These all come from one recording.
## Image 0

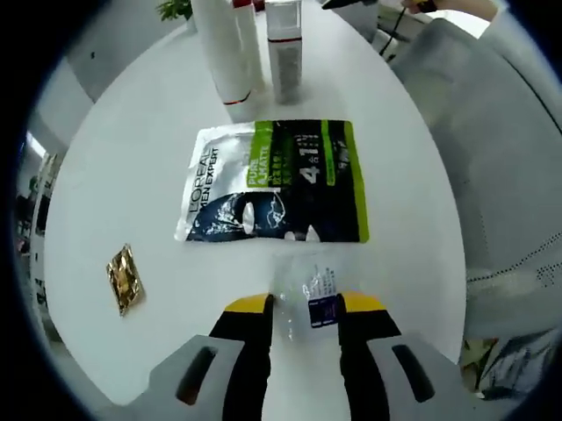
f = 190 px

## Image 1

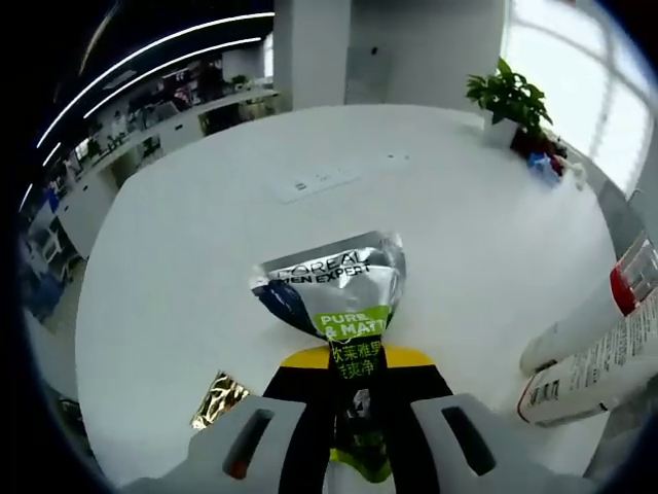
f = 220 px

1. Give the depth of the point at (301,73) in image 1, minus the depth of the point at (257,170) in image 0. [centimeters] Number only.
155.7
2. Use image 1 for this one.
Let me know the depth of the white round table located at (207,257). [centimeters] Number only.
21.4
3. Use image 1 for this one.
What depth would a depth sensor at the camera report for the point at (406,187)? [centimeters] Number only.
32.3
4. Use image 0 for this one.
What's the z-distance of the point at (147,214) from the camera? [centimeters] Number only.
14.3
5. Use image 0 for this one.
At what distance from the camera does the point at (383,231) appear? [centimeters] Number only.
13.9
